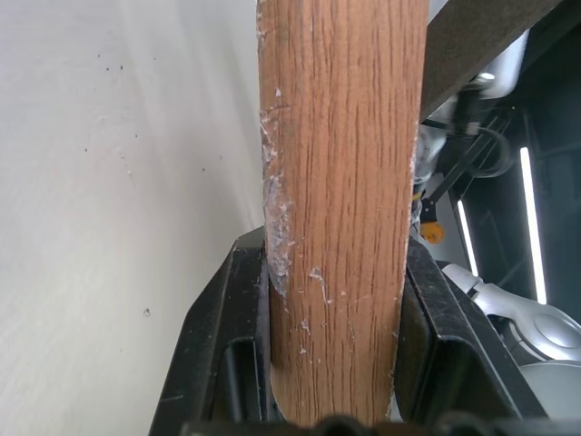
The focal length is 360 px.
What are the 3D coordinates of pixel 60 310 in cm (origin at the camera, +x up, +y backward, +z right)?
(-3.2, -12.3, -8.0)

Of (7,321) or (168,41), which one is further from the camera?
(168,41)

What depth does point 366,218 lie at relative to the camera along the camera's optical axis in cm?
6.2

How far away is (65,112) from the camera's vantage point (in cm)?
14.0

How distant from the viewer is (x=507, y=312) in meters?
0.311

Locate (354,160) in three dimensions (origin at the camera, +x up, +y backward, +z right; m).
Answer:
(0.010, -0.061, 0.011)

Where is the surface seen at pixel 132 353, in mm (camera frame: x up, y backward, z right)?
(-57, -151, -67)

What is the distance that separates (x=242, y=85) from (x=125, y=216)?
0.674 ft

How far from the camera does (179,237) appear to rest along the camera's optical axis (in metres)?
0.199

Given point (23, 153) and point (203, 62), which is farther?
point (203, 62)

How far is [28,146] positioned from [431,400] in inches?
5.62

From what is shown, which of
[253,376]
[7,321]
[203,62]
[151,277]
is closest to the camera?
[253,376]

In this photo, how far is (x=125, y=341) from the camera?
0.488ft

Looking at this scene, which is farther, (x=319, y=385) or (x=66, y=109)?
(x=66, y=109)

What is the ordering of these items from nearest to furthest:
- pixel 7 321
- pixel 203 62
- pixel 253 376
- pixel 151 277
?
1. pixel 253 376
2. pixel 7 321
3. pixel 151 277
4. pixel 203 62

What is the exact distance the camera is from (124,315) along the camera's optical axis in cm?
15.1

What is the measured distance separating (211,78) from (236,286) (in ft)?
0.769

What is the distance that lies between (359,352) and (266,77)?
54 mm

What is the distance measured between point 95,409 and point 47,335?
0.035 m

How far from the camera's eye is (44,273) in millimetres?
119

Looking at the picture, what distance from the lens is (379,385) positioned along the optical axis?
0.234 ft

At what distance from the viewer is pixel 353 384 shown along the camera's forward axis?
7.2cm
